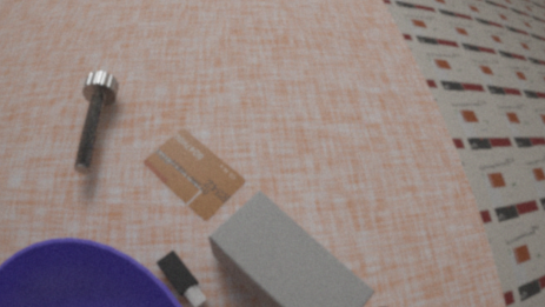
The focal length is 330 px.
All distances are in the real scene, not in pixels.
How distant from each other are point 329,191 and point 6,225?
0.319 metres

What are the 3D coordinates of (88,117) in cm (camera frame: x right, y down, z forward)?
(-17.8, -3.5, 28.7)

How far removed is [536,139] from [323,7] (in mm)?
1840

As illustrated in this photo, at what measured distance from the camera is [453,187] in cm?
32.4

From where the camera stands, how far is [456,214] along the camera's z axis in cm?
30.7

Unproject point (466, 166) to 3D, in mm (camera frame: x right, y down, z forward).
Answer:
(900, 60, 1357)

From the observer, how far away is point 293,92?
363 millimetres

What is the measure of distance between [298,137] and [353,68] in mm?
133

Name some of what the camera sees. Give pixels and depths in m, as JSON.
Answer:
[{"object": "card", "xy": [194, 173], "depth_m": 0.298}, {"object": "block", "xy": [290, 271], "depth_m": 0.207}, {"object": "plug", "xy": [181, 278], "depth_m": 0.238}, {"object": "bolt", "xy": [99, 94], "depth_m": 0.301}]

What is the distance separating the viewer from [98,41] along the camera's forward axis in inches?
14.78

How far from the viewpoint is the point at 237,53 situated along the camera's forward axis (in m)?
0.386

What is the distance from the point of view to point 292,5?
0.453 meters

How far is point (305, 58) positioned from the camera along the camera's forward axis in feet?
1.296

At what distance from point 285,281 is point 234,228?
0.049m

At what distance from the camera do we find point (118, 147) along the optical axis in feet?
0.993
